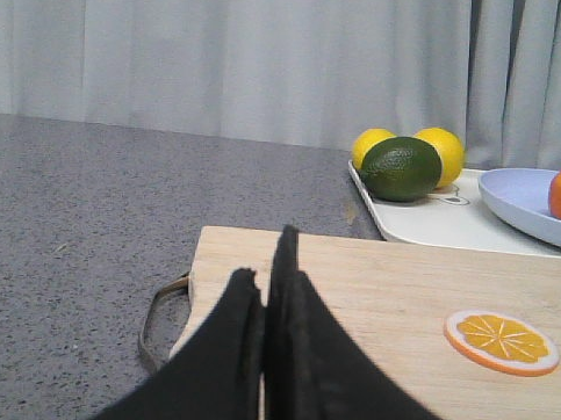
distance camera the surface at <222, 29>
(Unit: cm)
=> 72.9
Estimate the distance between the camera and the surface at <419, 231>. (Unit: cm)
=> 50.6
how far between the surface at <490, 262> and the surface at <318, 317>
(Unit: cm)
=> 35.6
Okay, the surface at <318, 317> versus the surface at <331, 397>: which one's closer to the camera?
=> surface at <331, 397>
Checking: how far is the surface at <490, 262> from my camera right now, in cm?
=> 42.3
